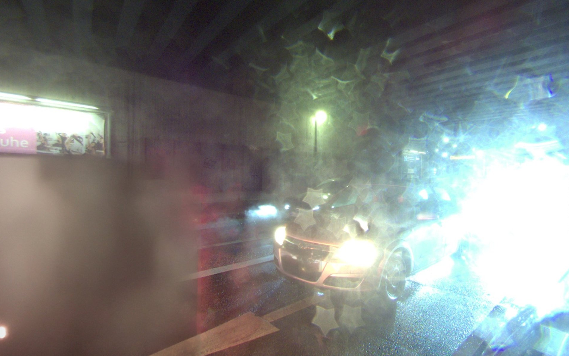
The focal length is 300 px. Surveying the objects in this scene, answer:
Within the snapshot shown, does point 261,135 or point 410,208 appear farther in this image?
point 261,135

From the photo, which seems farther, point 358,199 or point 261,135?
point 261,135

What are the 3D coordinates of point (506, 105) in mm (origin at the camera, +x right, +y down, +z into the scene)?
(12104, -3807, 16222)

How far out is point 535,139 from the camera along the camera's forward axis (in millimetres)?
61454

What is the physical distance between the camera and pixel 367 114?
63.3 ft

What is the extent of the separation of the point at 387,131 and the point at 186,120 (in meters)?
15.7

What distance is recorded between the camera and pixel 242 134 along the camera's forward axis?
13276 millimetres

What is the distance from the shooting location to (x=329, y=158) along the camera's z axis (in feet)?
57.6

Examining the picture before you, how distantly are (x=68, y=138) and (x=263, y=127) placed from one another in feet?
25.2

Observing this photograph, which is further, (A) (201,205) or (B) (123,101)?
(A) (201,205)

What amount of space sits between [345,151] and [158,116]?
37.7 feet

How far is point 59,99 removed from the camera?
8230mm

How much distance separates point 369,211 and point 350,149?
14055mm

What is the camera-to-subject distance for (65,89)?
885 cm

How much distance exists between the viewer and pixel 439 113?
18705mm

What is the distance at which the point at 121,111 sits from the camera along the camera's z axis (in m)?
9.90

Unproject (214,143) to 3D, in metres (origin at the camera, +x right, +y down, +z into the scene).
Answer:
(-2.94, -1.37, 12.31)

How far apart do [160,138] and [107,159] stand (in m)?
1.94

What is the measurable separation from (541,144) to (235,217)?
74755 mm

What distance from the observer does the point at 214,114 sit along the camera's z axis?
40.4ft

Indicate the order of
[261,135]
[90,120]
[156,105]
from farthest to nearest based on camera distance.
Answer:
[261,135]
[156,105]
[90,120]

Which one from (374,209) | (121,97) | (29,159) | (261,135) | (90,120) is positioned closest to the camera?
(374,209)

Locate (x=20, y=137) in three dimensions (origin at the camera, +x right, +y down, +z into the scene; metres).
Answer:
(-7.34, -1.08, 8.09)
